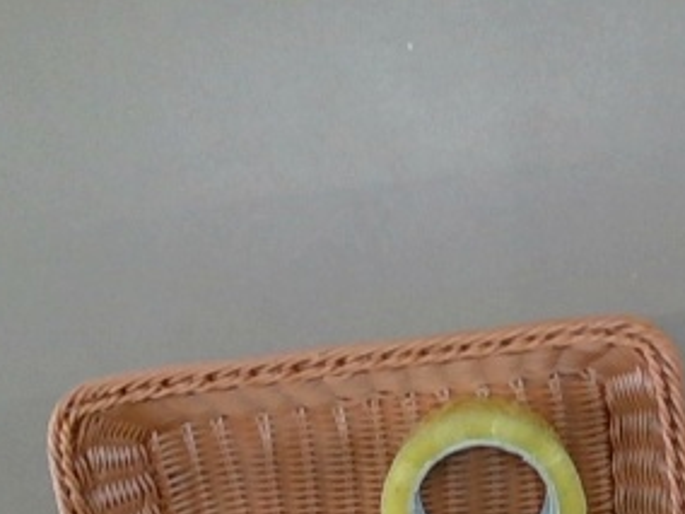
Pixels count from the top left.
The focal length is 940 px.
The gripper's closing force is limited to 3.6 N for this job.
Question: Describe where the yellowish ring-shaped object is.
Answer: It is in the brown woven basket.

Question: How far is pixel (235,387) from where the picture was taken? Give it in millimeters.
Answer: 503

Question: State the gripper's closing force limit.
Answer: 3.6 N

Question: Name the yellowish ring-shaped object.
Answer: a roll of tape

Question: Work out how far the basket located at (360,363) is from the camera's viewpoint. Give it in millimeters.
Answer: 494

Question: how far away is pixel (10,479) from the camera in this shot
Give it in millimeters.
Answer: 579

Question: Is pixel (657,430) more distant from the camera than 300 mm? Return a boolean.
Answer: true

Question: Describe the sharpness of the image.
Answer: slightly blurry and soft

